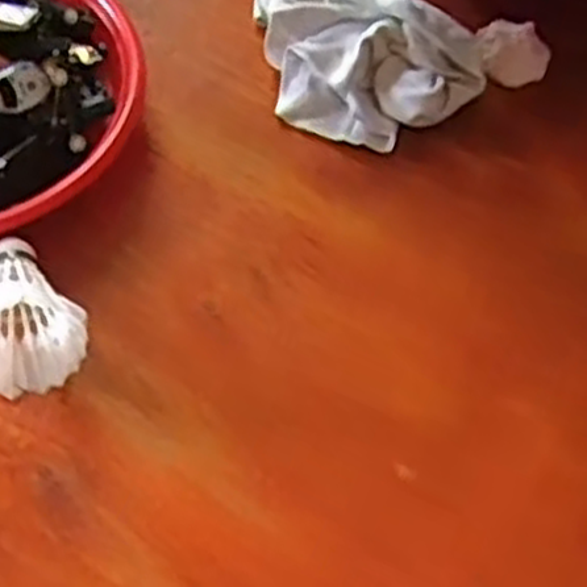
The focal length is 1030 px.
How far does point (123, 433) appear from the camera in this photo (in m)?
0.514

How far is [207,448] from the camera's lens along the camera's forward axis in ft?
1.694

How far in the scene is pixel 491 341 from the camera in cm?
56.7

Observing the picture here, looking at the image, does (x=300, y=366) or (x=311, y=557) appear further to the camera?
(x=300, y=366)

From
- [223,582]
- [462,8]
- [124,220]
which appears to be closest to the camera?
[223,582]

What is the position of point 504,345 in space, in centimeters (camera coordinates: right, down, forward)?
(11.3, 2.7, 56.6)

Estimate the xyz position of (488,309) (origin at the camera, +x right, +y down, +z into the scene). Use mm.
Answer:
(107, 9, 577)

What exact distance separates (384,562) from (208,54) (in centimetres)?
34.6

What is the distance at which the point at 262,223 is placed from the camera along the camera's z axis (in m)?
0.597

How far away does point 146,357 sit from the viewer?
54.2 cm

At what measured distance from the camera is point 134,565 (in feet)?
1.582

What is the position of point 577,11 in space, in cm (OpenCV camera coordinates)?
(19.8, -19.8, 72.7)

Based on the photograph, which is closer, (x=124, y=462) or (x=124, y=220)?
(x=124, y=462)

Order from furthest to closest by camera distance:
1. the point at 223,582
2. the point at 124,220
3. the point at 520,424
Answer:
the point at 124,220
the point at 520,424
the point at 223,582

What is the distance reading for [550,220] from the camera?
0.617 meters

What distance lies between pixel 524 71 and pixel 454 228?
14.4 cm

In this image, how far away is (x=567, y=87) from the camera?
0.684 metres

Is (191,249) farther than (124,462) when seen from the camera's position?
Yes

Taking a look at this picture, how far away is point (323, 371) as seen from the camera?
547mm

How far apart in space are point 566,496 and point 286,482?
0.137m

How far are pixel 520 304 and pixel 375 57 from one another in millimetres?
176

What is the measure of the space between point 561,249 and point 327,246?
13.5 cm

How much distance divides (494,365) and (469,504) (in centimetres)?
8.1
